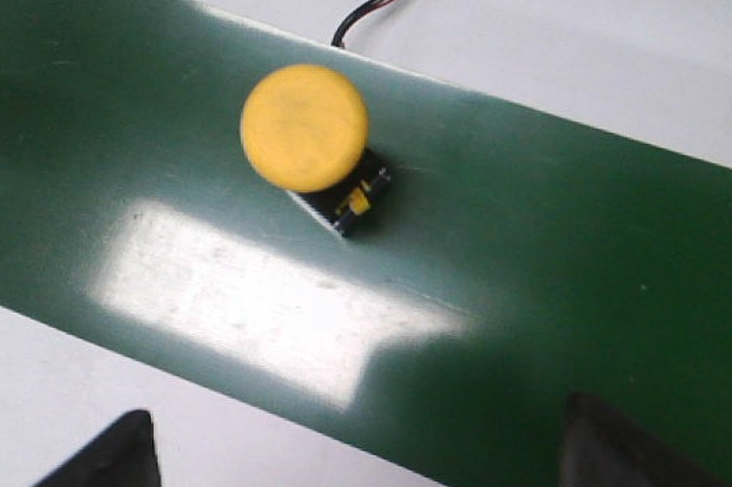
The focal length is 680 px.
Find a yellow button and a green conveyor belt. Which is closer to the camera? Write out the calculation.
Yellow button: at (306, 118), depth ~ 19.5 cm
Green conveyor belt: at (543, 258), depth ~ 26.0 cm
Depths: 19.5 < 26.0
Closer: yellow button
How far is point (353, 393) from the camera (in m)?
0.261
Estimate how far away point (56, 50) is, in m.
0.293
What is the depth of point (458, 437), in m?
0.255
